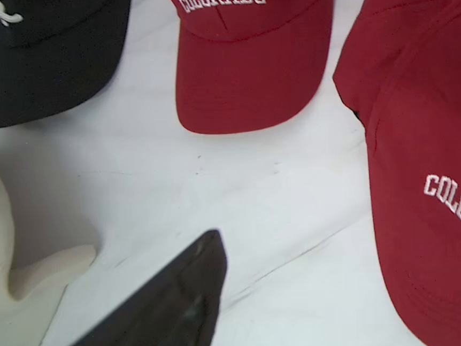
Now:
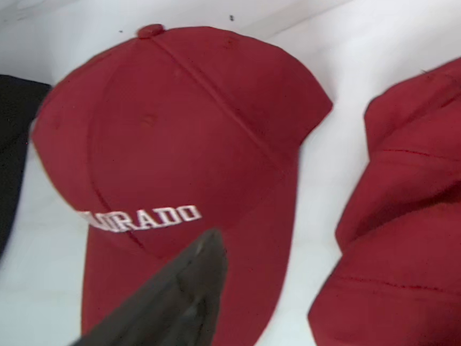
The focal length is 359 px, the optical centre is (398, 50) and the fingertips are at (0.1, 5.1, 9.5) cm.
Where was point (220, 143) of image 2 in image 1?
out of view
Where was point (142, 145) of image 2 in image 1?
out of view
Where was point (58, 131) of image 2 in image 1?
out of view
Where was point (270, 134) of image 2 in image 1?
out of view
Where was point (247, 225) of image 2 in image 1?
[296, 27]
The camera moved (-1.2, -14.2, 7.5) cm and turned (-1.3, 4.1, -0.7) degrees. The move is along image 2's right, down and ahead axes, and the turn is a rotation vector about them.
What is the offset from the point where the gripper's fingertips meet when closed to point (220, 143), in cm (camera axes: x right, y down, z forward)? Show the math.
Match in image 1: out of view, so can't triangulate
Depth by eye ≈ 20.7 cm
Right of the camera ≈ -10.3 cm
Down from the camera ≈ 5.0 cm
From the fingertips = (right, down, depth) - fingertips = (-10.3, 5.0, 20.7) - (0.1, 5.1, 9.5) = (-10.4, -0.1, 11.2) cm
Would the fingertips close on that exact spot? no
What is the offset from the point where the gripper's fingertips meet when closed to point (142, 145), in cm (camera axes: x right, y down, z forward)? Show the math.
Match in image 1: out of view, so can't triangulate
Depth by eye ≈ 19.2 cm
Right of the camera ≈ -13.7 cm
Down from the camera ≈ 4.8 cm
From the fingertips = (right, down, depth) - fingertips = (-13.7, 4.8, 19.2) - (0.1, 5.1, 9.5) = (-13.8, -0.3, 9.7) cm
Would the fingertips close on that exact spot? no
